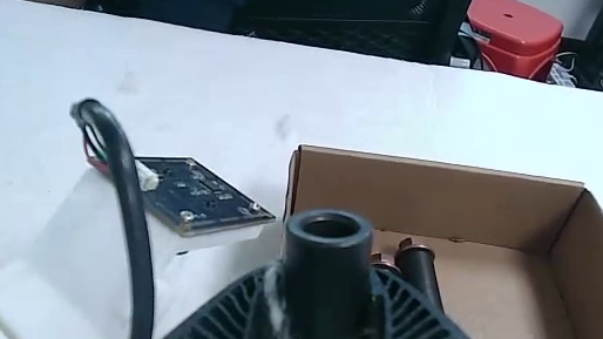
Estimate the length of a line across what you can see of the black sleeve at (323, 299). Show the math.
True size: about 2.4 cm
Edges: (266, 299), (372, 299)
Apparent size = 372 - 266 = 106 px
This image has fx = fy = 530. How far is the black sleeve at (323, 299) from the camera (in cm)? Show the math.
Depth = focal length * true size / apparent size = 530 * 2.4 / 106 = 12.0 cm
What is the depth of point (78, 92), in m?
0.364
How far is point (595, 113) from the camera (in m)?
0.451
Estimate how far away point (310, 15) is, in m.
0.673
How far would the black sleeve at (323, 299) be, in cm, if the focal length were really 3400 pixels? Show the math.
Depth = focal length * true size / apparent size = 3400 * 2.4 / 106 = 77.0 cm
